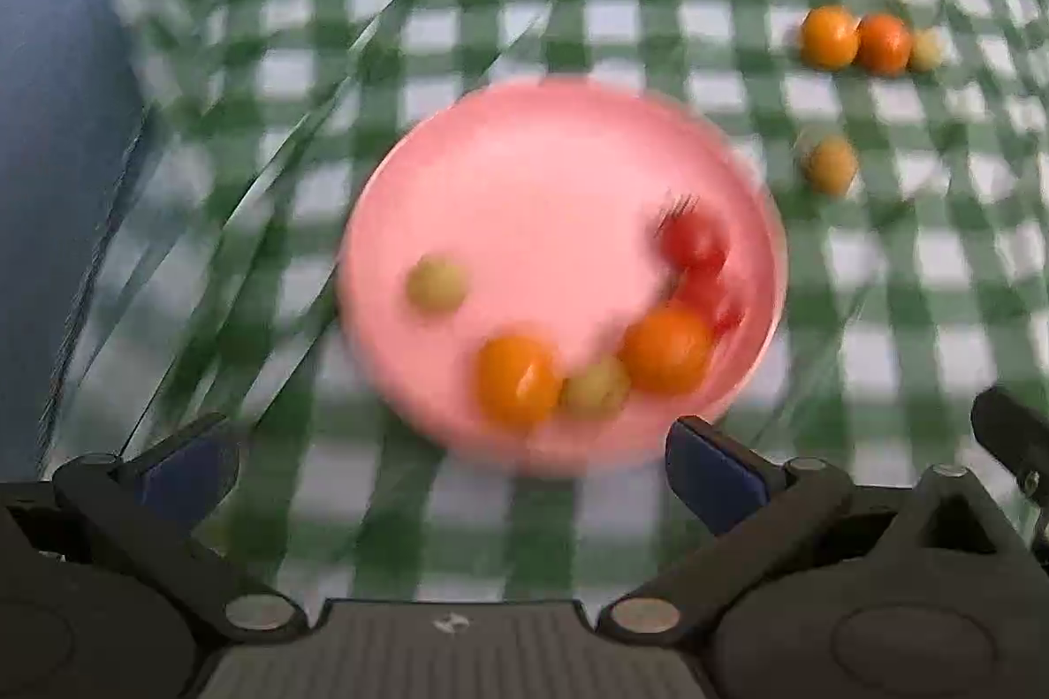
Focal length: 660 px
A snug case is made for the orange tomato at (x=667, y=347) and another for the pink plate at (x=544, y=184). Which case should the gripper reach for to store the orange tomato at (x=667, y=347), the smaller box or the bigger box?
the smaller box
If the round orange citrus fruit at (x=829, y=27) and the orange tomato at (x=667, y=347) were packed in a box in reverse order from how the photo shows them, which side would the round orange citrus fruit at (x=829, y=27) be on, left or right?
left
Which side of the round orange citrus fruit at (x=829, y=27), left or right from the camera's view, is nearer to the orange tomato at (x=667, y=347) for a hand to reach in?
left
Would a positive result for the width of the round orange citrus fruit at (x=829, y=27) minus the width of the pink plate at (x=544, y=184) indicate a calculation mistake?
yes
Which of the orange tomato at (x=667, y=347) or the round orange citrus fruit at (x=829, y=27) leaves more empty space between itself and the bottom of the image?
the round orange citrus fruit
